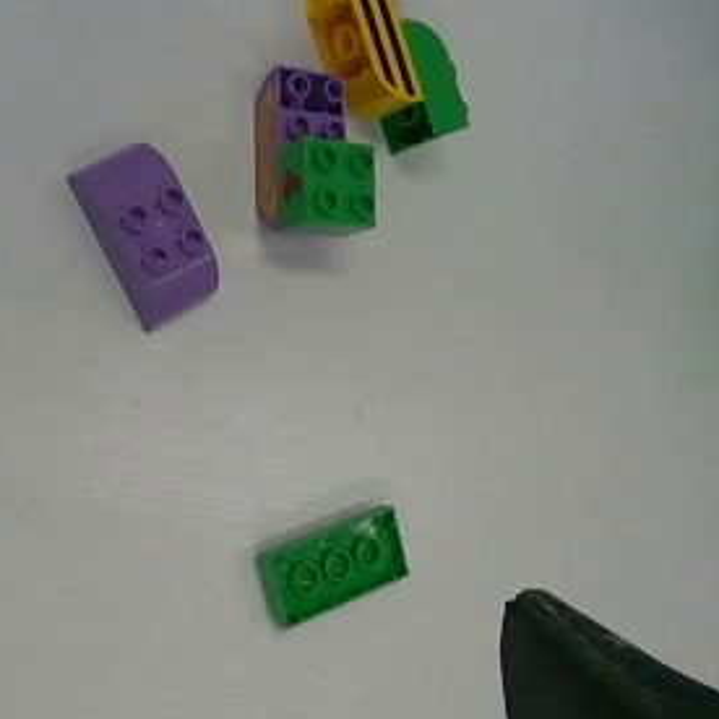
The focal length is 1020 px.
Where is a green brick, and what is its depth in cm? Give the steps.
Position in the image: (332, 566)
Edges: (321, 530), (348, 601)
Apparent span = √((348 - 321)² + (601 - 530)²) = 76 px
Actual span ≈ 3.1 cm
Distance = focal length · actual span / apparent span = 1020 · 3.1 / 76 = 41.6 cm
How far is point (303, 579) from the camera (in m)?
0.411
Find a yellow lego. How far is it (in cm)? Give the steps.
Position in the image: (355, 19)
Edges: (319, 46), (403, 20)
Apparent span = √((403 - 319)² + (46 - 20)²) = 88 px
Actual span ≈ 3.5 cm
Distance = focal length · actual span / apparent span = 1020 · 3.5 / 88 = 40.6 cm
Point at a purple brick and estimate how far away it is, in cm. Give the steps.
Position in the image: (141, 214)
Edges: (111, 157), (189, 307)
Apparent span = √((189 - 111)² + (307 - 157)²) = 169 px
Actual span ≈ 5.9 cm
Distance = focal length · actual span / apparent span = 1020 · 5.9 / 169 = 35.6 cm
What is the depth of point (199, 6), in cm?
38.6
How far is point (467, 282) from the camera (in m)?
0.454
